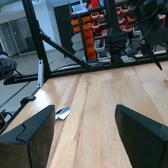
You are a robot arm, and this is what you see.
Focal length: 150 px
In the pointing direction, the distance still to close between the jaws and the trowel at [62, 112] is 30.1 cm.
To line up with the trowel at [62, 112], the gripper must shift left.
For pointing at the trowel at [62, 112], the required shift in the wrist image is down.
